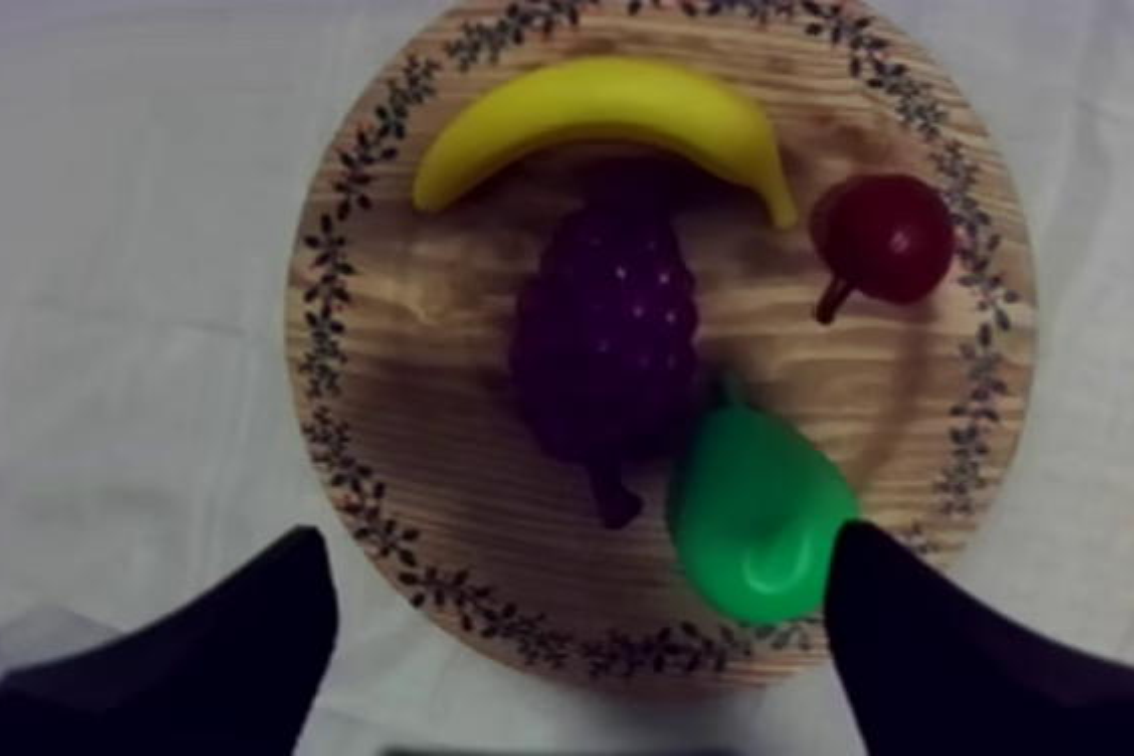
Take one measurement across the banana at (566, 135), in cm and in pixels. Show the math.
True size ≈ 12.1 cm
Edges: (443, 130), (777, 145)
Size in the image = √((777 - 443)² + (145 - 130)²) = 334 px
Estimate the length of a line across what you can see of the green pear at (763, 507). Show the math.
True size ≈ 6.6 cm
Edges: (719, 610), (796, 431)
Size in the image = √((796 - 719)² + (610 - 431)²) = 195 px
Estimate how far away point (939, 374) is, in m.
0.28
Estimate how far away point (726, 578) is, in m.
0.24
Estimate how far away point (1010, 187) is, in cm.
27.2
